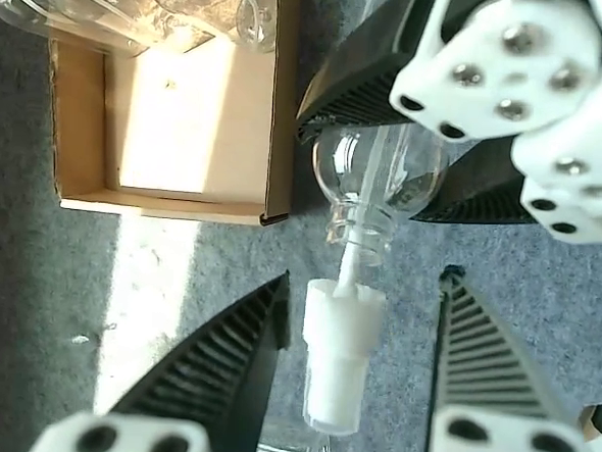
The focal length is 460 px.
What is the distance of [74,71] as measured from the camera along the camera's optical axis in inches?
13.03

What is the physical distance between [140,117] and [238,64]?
8.4 cm

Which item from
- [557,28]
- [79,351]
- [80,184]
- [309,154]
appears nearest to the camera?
[557,28]

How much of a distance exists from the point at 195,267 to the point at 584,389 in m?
0.25

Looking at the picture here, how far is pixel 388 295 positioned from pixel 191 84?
0.19 meters

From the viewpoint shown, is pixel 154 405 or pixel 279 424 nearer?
pixel 154 405

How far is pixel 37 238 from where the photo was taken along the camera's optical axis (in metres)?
0.38

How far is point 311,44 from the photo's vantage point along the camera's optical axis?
0.28 metres

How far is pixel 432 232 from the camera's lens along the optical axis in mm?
264

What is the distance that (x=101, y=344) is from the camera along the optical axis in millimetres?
369

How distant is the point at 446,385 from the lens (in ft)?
0.29

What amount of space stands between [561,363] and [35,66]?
1.348 feet

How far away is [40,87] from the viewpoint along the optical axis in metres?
0.36

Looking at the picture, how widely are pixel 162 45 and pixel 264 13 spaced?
0.08 metres

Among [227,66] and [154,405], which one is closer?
[154,405]

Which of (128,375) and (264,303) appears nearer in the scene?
(264,303)

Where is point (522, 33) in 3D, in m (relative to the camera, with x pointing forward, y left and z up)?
(0.077, -0.037, 0.032)

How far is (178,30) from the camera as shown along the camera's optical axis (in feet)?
0.99

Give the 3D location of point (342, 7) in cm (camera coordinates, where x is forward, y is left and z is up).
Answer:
(26.5, -2.4, 12.6)

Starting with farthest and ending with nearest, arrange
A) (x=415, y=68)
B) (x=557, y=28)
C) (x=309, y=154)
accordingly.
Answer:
(x=309, y=154)
(x=415, y=68)
(x=557, y=28)

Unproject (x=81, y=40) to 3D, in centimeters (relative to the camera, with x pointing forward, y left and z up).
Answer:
(32.1, 15.3, 12.9)

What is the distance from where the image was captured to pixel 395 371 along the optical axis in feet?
0.93

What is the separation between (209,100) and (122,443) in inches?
10.16
